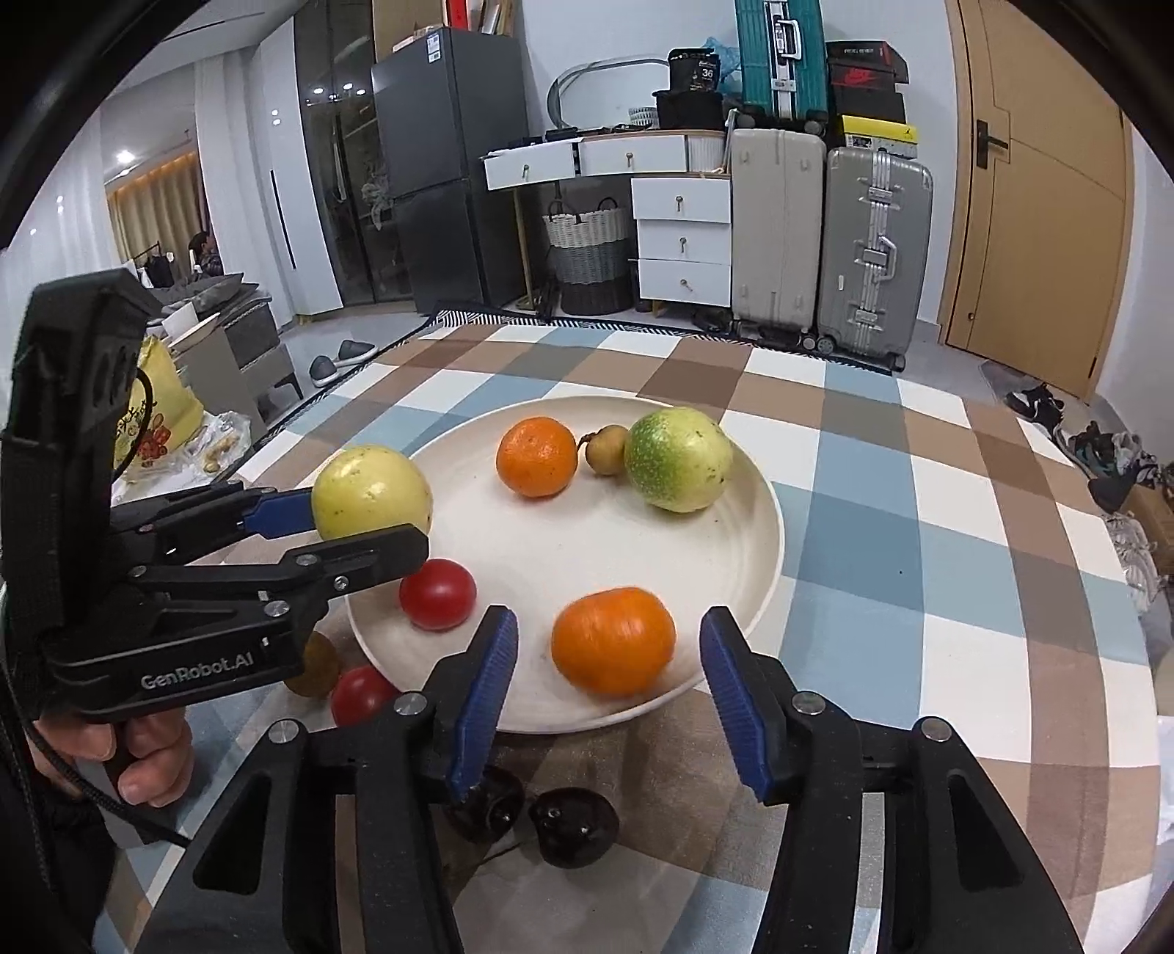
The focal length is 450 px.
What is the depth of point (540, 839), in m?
0.118
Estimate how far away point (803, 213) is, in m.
1.254
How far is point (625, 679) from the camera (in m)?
0.153
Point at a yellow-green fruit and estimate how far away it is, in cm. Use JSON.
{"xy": [368, 488], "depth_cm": 15.1}
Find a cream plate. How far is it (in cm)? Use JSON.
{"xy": [532, 558], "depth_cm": 23.3}
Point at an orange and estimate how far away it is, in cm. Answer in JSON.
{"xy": [613, 641], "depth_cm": 15.2}
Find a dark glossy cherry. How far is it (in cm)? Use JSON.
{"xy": [577, 823], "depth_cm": 12.0}
